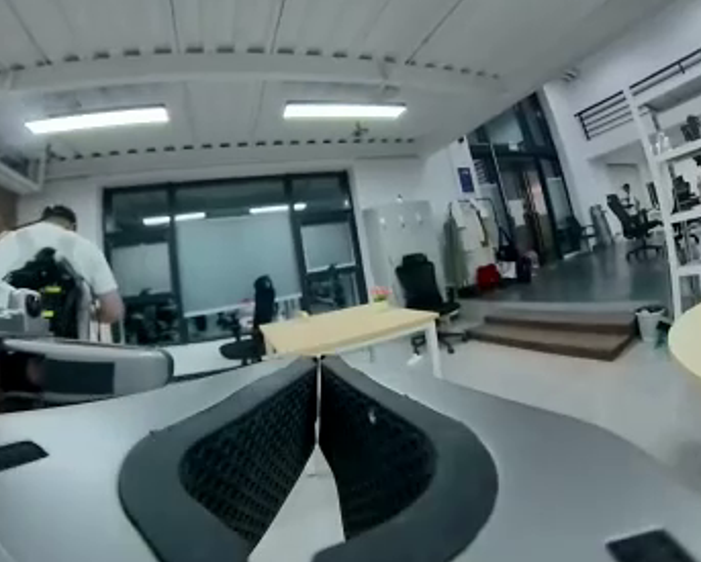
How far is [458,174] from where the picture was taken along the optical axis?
5017mm

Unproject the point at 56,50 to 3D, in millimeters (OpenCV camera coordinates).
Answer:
(-2050, -1496, 1169)

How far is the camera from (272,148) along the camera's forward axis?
12.457 ft

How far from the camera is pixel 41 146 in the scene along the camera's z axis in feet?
7.42

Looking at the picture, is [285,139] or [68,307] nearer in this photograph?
[68,307]

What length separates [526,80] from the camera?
266.0 cm

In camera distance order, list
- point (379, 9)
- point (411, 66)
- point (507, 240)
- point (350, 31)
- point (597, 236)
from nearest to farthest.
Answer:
1. point (379, 9)
2. point (350, 31)
3. point (411, 66)
4. point (507, 240)
5. point (597, 236)

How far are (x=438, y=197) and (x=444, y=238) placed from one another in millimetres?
679

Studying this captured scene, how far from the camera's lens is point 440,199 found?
4.84 meters

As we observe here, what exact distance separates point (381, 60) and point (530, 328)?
3094 mm

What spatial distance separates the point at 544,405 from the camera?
191.5cm

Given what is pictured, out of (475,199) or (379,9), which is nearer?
(379,9)

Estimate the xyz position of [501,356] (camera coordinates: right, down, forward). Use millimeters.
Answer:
(1469, 772, 2956)

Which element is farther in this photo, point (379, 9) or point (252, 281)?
point (252, 281)

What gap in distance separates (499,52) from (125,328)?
5.36 meters

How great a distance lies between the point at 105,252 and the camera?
126.71 inches

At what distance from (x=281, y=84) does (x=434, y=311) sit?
2.91 m

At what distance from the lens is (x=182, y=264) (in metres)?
3.72

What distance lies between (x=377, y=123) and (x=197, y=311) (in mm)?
3452

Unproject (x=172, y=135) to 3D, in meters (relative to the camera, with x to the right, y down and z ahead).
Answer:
(-2.067, -1.621, 2.931)

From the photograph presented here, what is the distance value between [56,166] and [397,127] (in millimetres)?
4656

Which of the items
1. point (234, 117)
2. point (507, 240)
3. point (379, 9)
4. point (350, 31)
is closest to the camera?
point (379, 9)

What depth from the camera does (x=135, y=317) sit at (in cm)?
349.7
